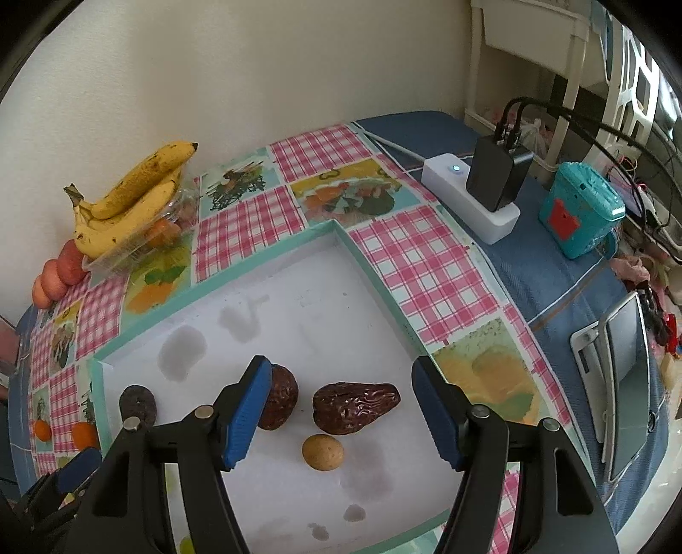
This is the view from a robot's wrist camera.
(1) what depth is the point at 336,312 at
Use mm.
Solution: 205 millimetres
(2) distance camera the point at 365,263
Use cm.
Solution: 19.5 centimetres
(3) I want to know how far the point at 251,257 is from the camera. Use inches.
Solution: 8.0 inches
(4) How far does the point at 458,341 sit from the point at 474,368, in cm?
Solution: 2.5 centimetres
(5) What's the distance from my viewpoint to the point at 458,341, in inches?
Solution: 7.4 inches
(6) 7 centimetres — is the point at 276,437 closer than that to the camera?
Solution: No
